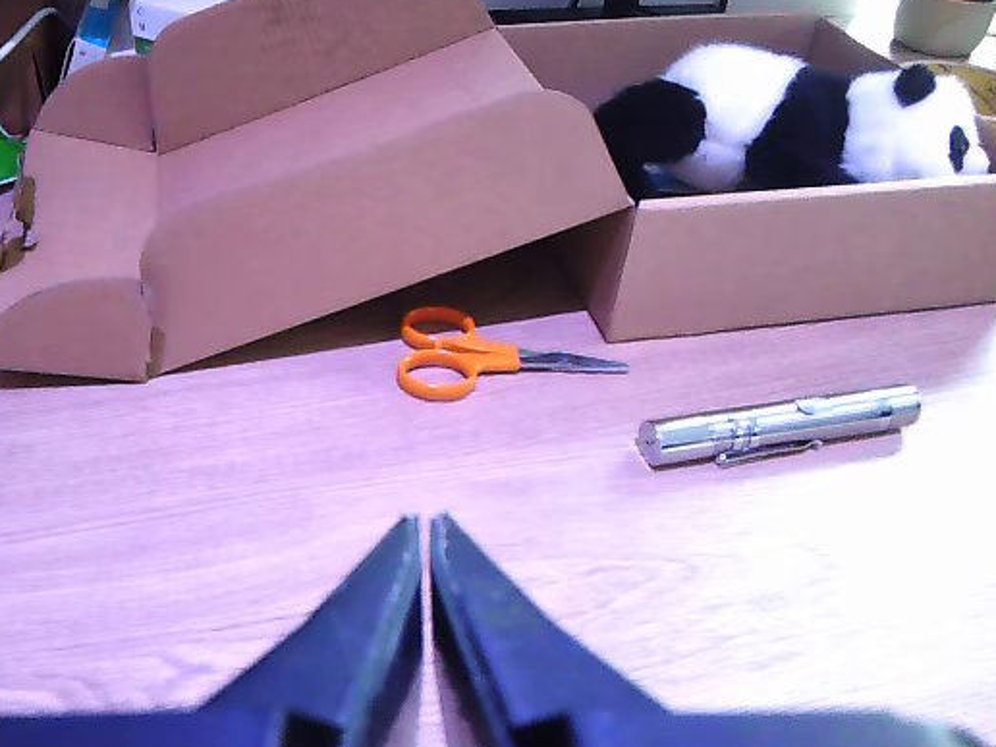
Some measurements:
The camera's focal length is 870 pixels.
Query: real length of the silver flashlight? Use a full sentence.
Result: Taking its longest dimension, the silver flashlight measures about 0.110m.
Query: the silver flashlight how wide
Use a full sentence.
Result: The physical width of the silver flashlight comes out to 0.019m.
